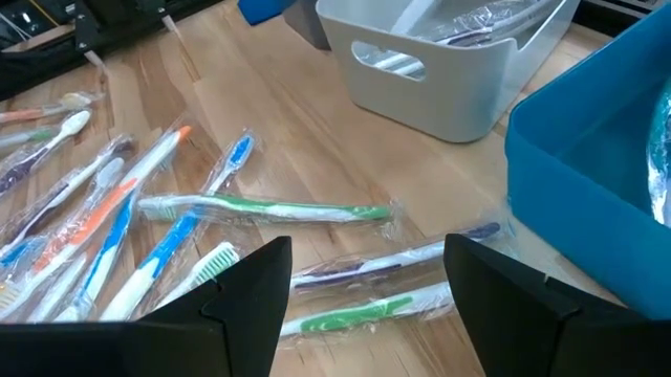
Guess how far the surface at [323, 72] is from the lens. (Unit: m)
In camera coordinates, the surface at [323, 72] has a depth of 0.327 metres.

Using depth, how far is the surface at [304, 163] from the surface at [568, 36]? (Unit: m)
The 3D distance between the surface at [304, 163] and the surface at [568, 36] comes to 0.250 metres.

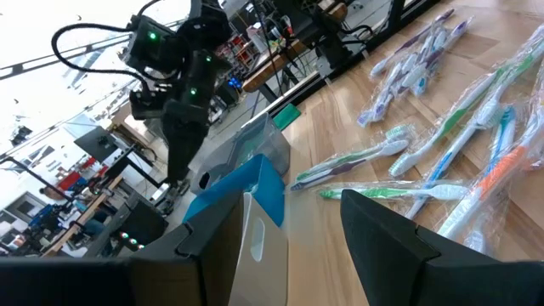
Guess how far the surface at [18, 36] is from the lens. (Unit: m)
In camera coordinates, the surface at [18, 36] has a depth of 3.238 metres.

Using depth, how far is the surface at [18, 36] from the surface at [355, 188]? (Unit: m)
The 3D distance between the surface at [18, 36] and the surface at [355, 188] comes to 4.522 metres.

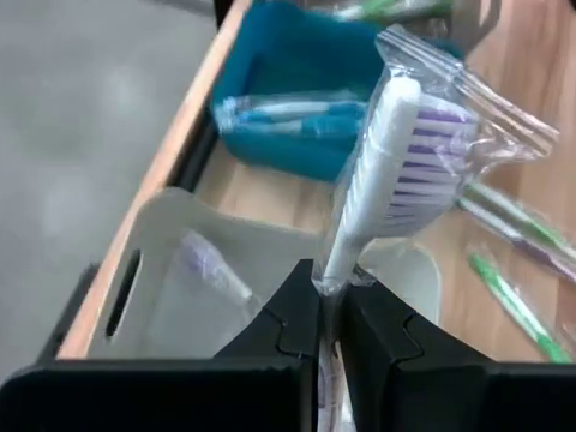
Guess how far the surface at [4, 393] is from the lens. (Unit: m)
In camera coordinates, the surface at [4, 393] has a depth of 0.035 metres.

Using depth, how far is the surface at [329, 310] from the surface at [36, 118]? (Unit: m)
The 3D distance between the surface at [329, 310] and the surface at [36, 118] comes to 1.487 metres.

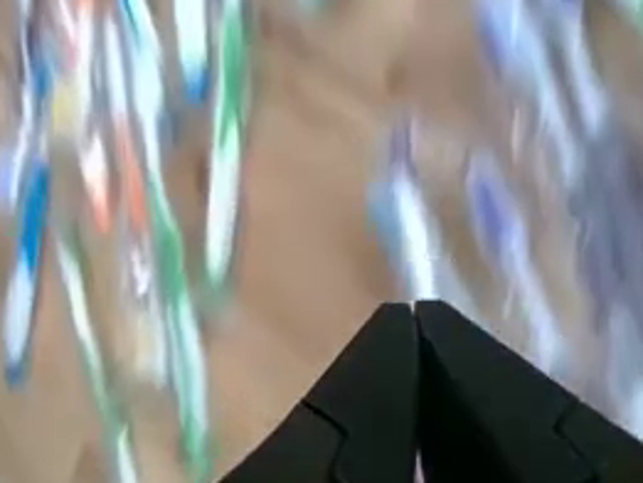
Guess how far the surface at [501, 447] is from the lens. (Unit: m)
In camera coordinates, the surface at [501, 447] has a depth of 0.067 metres.

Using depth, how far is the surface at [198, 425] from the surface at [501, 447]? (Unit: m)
The 3D distance between the surface at [198, 425] and the surface at [501, 447] comes to 0.293 metres.

